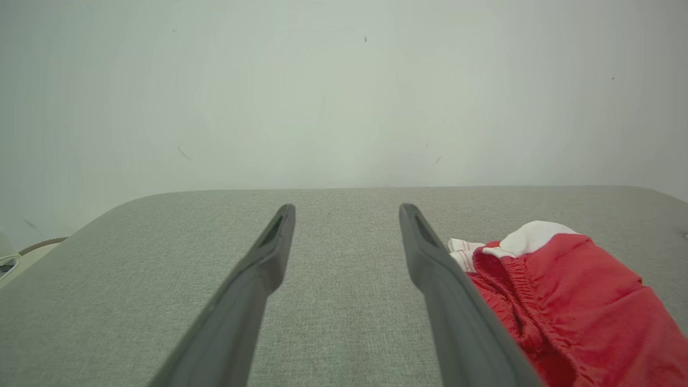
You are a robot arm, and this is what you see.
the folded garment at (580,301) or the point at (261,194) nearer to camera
The folded garment at (580,301)

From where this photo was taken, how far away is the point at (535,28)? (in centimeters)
About 47.6 cm

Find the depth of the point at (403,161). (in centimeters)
About 56.7 cm

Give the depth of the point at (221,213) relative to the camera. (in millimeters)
About 361 mm

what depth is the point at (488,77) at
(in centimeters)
About 50.8 cm

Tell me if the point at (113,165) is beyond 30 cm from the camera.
Yes

